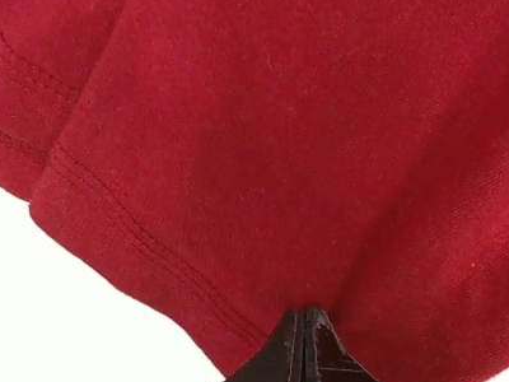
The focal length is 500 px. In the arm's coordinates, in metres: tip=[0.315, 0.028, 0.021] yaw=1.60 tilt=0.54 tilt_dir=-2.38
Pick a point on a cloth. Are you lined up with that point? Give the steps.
Cloth: pixel (439, 147)
Where the gripper would land: (313, 313)
Offset right in the image ≈ 0.033 m
Offset up in the image ≈ 0.055 m
Image right, in the arm's axes = (cos(yaw), sin(yaw)) = (cos(1.60), sin(1.60)) = (-0.029, 1.000)
Image up, in the arm's axes = (-sin(yaw), cos(yaw)) = (-1.000, -0.029)
Move = offset right · image right + offset up · image up = 0.033 · (-0.029, 1.000) + 0.055 · (-1.000, -0.029) = (-0.056, 0.031) m
Goal = tip + move = (0.315, 0.028) + (-0.056, 0.031) = (0.259, 0.059) m
Length of the move = √((-0.056)² + 0.031²) = 0.064 m
Lined up (within 0.02 m)? 0.064 ≥ 0.02, so no
